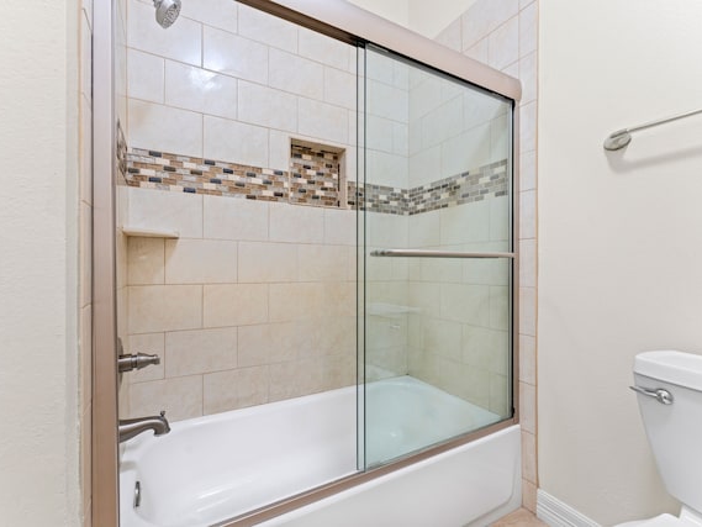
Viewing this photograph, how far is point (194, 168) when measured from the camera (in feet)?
4.98

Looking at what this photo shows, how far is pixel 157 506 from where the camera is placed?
4.10 feet

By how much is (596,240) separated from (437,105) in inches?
29.8

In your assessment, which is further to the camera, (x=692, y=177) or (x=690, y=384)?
(x=692, y=177)

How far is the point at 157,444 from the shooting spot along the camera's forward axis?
131 centimetres

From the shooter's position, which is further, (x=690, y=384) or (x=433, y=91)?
(x=433, y=91)

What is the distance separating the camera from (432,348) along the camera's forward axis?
1438 millimetres

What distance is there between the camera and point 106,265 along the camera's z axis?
712 mm

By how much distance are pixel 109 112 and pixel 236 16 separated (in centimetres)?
121

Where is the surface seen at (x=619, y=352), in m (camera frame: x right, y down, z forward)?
(0.88, 0.29, 1.16)

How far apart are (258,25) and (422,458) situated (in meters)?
2.02

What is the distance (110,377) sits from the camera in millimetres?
722

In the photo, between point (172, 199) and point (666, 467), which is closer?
point (666, 467)

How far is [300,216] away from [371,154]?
2.34 ft

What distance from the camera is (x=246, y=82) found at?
5.34 ft

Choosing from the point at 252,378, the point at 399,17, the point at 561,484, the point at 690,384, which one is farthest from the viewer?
the point at 399,17

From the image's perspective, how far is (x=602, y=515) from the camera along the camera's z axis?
1.21 m

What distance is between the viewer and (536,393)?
1438mm

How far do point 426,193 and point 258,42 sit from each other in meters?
1.14

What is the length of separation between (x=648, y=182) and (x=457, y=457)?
112 cm

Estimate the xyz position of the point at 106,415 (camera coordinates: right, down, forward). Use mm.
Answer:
(-520, 323, 717)

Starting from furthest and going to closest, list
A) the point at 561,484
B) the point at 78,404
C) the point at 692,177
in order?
the point at 561,484
the point at 692,177
the point at 78,404

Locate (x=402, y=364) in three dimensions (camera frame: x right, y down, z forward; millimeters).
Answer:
(198, 388, 1327)
